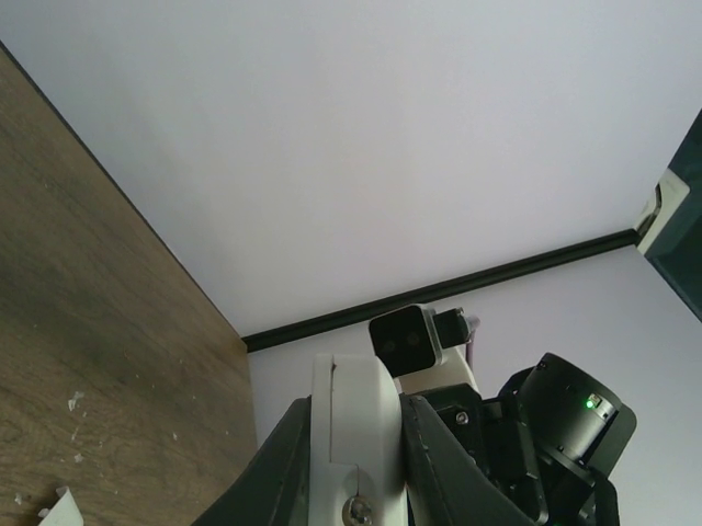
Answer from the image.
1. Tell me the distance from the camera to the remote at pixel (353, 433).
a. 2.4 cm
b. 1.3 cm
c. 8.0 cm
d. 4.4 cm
c.
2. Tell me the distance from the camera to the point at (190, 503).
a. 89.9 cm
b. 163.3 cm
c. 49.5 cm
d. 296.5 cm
c.
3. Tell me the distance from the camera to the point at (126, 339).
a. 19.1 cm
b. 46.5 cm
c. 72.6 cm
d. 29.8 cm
b.
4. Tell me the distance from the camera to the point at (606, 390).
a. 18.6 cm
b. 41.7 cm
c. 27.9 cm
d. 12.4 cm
c.
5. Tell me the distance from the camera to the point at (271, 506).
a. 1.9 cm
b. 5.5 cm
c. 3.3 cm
b.
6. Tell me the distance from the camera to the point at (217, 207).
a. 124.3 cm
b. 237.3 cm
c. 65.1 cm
c.
